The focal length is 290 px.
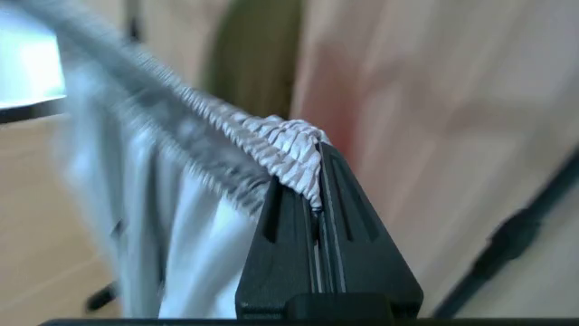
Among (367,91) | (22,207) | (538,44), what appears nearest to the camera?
(538,44)

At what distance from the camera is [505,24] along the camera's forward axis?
1.521 feet

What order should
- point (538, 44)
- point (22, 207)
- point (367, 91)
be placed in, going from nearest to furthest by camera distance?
point (538, 44)
point (367, 91)
point (22, 207)

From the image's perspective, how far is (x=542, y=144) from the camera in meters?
0.500

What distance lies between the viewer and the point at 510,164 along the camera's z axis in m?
0.537

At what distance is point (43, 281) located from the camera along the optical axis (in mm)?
868

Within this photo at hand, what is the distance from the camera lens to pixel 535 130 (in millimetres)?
498

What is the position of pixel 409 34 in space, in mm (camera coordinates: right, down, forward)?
(222, -239, 536)

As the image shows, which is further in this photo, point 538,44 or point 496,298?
point 496,298

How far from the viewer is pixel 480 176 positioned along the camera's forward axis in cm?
57.1

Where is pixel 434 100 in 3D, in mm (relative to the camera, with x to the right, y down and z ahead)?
(280, -122, 560)

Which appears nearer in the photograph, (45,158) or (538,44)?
(538,44)

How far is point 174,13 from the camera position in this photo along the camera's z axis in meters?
0.780

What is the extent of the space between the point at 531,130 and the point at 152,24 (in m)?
0.942

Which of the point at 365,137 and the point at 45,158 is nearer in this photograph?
the point at 365,137

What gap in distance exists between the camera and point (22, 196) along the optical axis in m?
1.087

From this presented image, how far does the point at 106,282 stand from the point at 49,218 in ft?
1.198

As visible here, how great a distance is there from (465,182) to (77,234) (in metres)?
1.188

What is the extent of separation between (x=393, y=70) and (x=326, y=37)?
15.8cm

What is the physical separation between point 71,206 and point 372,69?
3.823 ft

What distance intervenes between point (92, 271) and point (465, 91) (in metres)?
1.120

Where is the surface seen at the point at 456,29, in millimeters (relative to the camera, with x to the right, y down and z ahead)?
(288, -232, 498)

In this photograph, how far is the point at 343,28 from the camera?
58.9 centimetres
